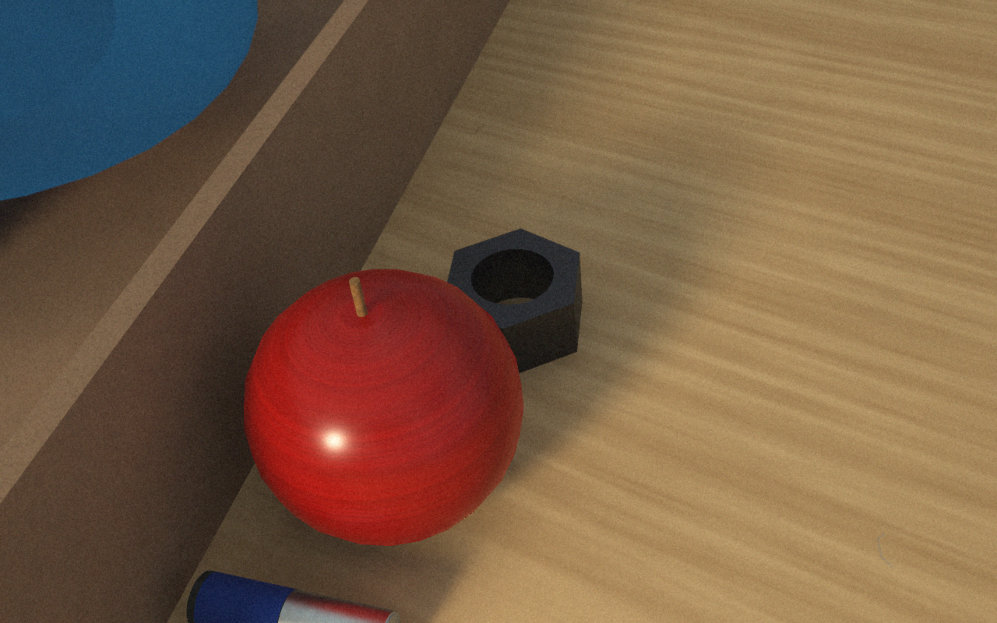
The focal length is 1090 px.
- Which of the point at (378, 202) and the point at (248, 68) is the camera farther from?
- the point at (248, 68)
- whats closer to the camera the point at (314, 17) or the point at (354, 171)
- the point at (354, 171)
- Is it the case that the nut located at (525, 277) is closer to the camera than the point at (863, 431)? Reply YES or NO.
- NO
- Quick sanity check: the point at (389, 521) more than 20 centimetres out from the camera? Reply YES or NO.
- YES
